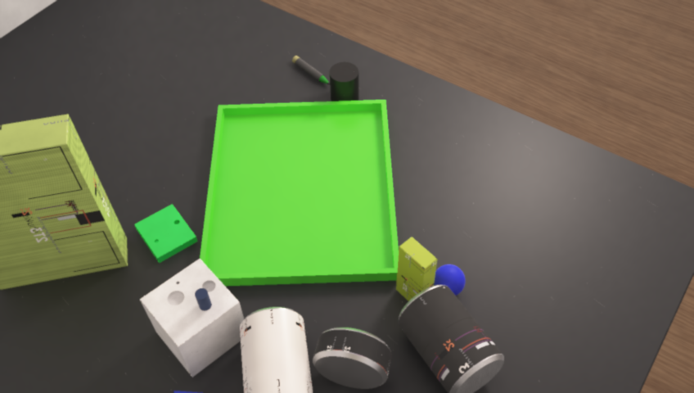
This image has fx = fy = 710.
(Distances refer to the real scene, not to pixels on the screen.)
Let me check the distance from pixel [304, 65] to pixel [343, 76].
0.11 m.
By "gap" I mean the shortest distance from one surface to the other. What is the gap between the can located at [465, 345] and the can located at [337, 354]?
0.03 m.
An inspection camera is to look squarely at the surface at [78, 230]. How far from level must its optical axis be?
0 deg.
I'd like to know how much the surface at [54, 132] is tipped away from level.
0 deg.
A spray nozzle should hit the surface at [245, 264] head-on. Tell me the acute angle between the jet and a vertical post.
0 deg.
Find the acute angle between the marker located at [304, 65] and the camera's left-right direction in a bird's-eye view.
47 deg.
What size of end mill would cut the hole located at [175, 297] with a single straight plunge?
0.02 m.
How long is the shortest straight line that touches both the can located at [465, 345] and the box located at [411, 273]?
0.01 m.
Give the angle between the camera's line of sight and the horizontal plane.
52 deg.
